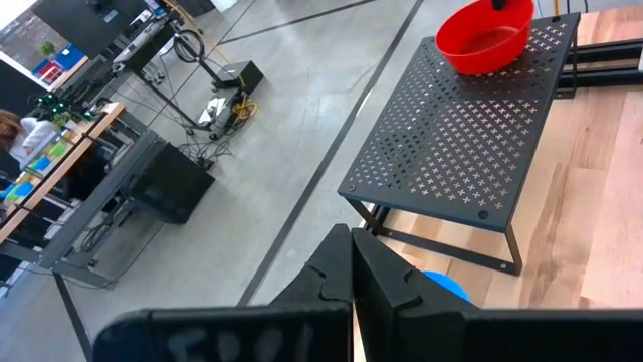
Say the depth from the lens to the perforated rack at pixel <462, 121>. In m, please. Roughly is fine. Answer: 0.41
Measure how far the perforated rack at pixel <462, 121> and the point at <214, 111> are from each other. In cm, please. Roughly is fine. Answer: 300
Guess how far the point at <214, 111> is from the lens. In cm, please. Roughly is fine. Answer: 308
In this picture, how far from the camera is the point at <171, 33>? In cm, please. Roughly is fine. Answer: 267
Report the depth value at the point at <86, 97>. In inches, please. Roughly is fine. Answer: 107
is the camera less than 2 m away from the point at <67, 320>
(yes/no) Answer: no
